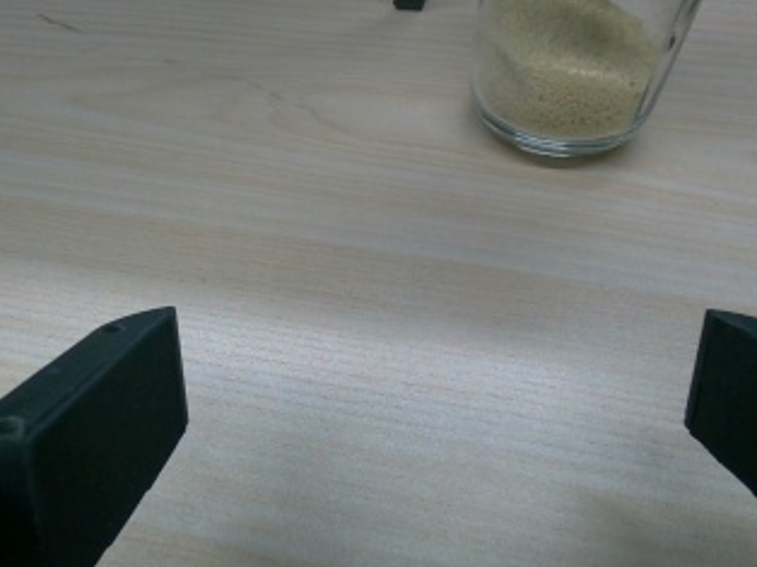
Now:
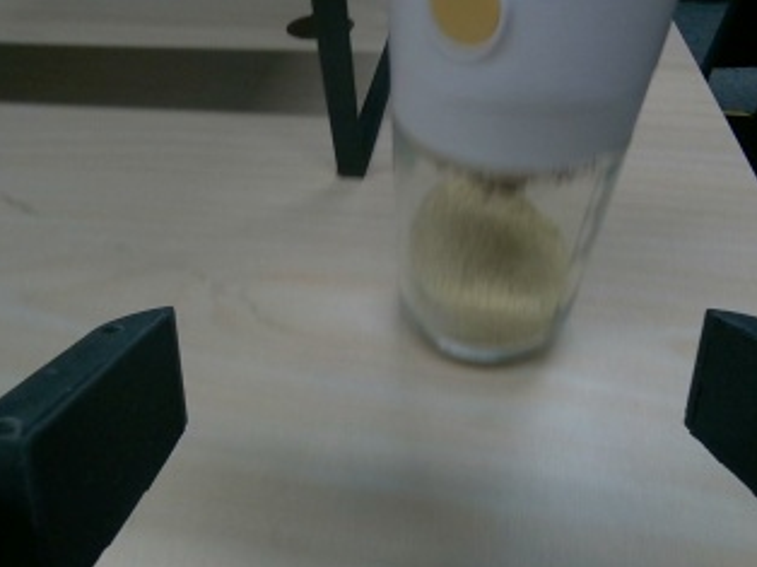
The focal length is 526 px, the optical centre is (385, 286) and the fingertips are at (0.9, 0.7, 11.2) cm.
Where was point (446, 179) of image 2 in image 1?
out of view
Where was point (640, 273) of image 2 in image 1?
[715, 96]
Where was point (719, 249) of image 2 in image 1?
out of view
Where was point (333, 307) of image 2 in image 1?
[398, 114]
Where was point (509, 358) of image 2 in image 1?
[586, 155]
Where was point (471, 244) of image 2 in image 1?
[557, 24]
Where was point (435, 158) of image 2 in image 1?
out of view
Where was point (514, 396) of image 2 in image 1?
[590, 192]
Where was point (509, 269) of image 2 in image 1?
[597, 51]
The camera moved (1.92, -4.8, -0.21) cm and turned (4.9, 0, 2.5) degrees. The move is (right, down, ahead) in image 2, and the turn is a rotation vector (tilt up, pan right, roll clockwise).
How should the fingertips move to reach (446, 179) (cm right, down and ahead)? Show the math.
Match in image 1: out of view, so can't triangulate
Estimated depth ~ 12.0 cm
Right of the camera = (x - centre x) * depth / focal length = (446 - 385) * 12.0 / 526 = 1.4 cm
Down from the camera = (y - centre y) * depth / focal length = (179 - 286) * 12.0 / 526 = -2.4 cm
Offset = (right, down, depth) - fingertips = (1.4, -2.4, 12.0) - (0.9, 0.7, 11.2) = (0.5, -3.1, 0.8) cm
Between the fingers? no
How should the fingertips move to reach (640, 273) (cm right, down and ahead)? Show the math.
Match in image 1: (715, 96)
Lens distortion: small
With the camera's turn undone = (715, 96) rotated by (-4.9, 0, -2.5) degrees = (698, 132)
Shift in y = 132 - 273 = -141 px
Pixels from centre = 132 - 286 = -154 px
Depth = (focal length * move down - pixels from centre * move ahead) / shift = (526 * (-4.8) - (-154) * (-0.21)) / (-141) = (-2524.8 - 32.34) / (-141) = -2557.14 / (-141) = 18.1 cm
Right of the camera = (x - centre x) * depth / focal length = (640 - 385) * 18.1 / 526 = 8.8 cm
Down from the camera = (y - centre y) * depth / focal length = (273 - 286) * 18.1 / 526 = -0.4 cm
Offset = (right, down, depth) - fingertips = (8.8, -0.4, 18.1) - (0.9, 0.7, 11.2) = (7.9, -1.1, 6.9) cm
Between the fingers? no
